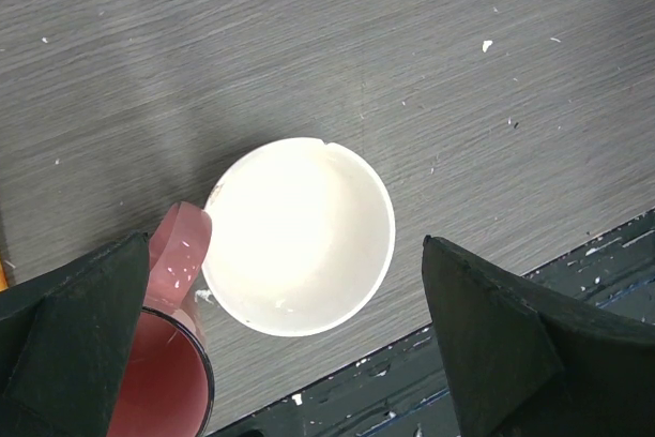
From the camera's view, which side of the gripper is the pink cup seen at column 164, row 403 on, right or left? left
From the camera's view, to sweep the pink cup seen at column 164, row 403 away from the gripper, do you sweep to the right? no
